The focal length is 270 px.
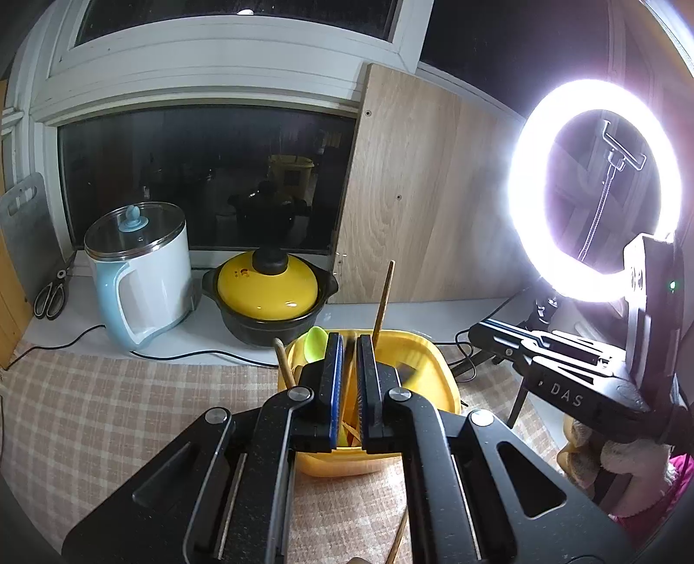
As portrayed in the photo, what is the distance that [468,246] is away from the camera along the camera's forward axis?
512 millimetres

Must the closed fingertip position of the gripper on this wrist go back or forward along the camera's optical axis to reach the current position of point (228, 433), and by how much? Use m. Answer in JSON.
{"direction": "back", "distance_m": 0.071}

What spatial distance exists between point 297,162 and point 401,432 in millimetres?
463

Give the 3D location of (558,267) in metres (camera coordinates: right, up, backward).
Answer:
(0.240, 0.008, -0.235)

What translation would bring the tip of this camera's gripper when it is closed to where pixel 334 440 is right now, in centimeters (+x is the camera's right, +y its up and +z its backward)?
(-0.4, -1.3, 6.4)

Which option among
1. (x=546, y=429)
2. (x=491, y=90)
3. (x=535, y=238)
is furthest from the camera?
(x=491, y=90)

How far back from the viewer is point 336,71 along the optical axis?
312 millimetres

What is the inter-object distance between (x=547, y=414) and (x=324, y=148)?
635 millimetres

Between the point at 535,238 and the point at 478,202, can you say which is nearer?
the point at 535,238

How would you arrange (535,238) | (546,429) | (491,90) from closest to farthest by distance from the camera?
(535,238)
(546,429)
(491,90)

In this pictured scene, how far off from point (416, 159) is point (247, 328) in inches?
13.98

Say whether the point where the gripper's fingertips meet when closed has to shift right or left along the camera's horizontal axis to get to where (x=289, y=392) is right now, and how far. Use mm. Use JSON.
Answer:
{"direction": "left", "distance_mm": 19}

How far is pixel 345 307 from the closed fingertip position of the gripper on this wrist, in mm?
357

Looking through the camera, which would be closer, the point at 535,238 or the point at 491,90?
the point at 535,238

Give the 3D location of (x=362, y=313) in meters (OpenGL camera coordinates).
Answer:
(0.026, -0.070, -0.481)

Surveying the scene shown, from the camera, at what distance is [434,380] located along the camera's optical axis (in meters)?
0.226

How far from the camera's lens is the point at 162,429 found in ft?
0.706

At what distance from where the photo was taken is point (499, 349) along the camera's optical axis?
0.522 ft

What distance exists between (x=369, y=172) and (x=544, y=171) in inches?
9.95

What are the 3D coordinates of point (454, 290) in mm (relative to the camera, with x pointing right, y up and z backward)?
(236, -36, -564)

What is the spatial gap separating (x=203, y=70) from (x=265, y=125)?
15.3cm

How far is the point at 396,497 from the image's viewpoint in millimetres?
218

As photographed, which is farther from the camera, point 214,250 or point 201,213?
point 214,250

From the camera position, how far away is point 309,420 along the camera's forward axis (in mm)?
71

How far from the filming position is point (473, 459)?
0.054 m

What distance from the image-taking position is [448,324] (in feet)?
1.655
